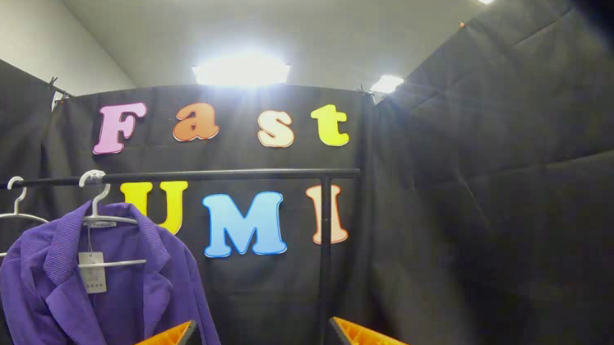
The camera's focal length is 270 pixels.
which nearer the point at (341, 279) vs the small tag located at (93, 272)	the small tag located at (93, 272)
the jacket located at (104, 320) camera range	0.317 metres
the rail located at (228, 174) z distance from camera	0.488 metres
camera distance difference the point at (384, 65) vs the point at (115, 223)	3.112 metres
